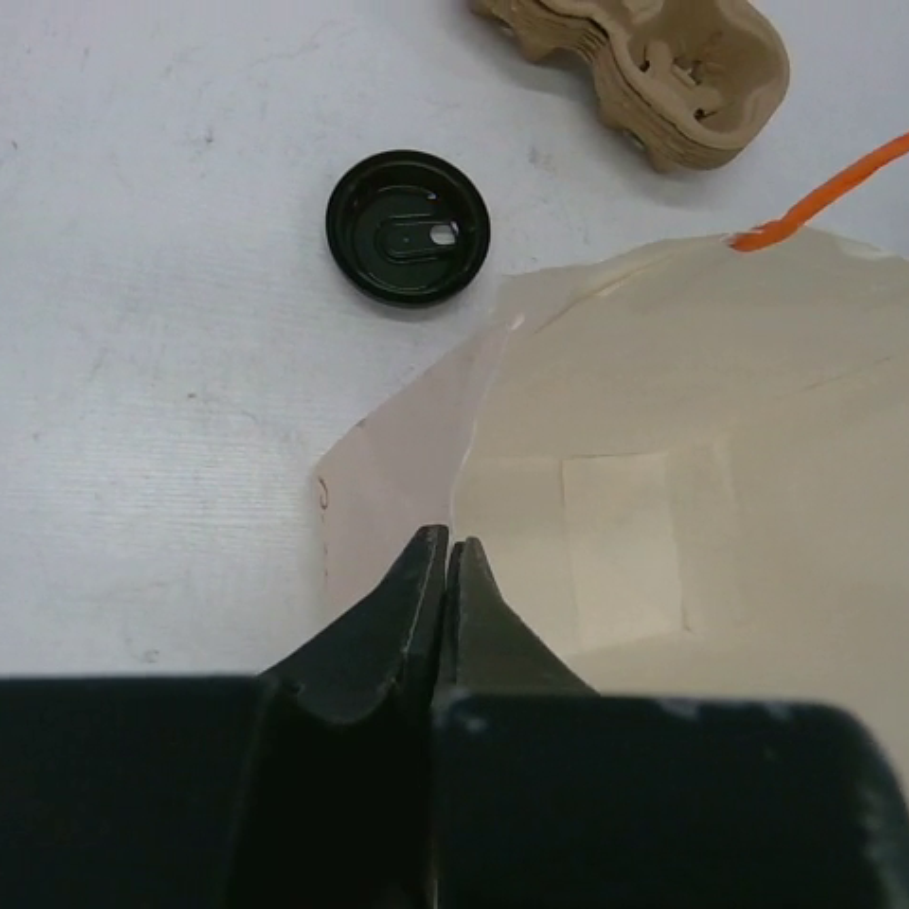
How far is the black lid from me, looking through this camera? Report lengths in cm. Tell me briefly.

The black lid sits about 42.3 cm away.

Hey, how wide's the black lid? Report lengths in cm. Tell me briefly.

I'd estimate 8.9 cm.

